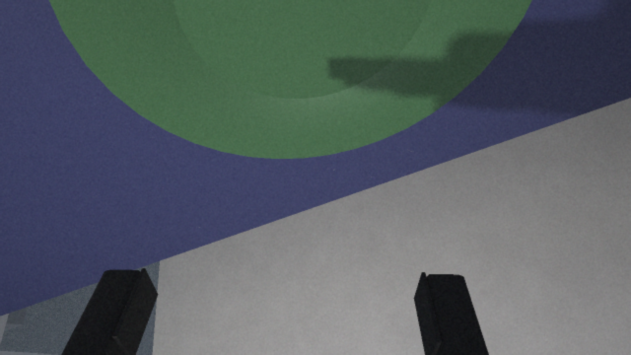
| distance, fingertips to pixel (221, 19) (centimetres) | 14.6 |
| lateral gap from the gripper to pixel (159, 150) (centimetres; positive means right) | -10.8 |
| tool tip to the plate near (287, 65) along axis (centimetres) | 15.2 |
